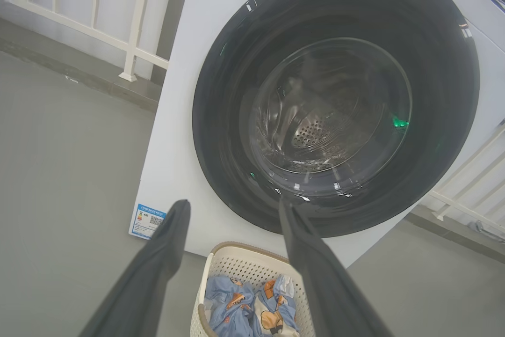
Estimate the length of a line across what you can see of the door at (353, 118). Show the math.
Real size ≈ 47.3 cm
Opposite edges: (192, 118), (473, 118)
Apparent size = 473 - 192 = 281 px
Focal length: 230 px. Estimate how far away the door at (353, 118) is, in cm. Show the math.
Depth = focal length · real size / apparent size = 230 · 47.3 / 281 = 38.7 cm
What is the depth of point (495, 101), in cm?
39.4
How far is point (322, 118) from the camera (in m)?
0.462
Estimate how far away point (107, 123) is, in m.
0.957
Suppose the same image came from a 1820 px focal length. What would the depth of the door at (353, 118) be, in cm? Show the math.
Depth = focal length · real size / apparent size = 1820 · 47.3 / 281 = 306.4 cm
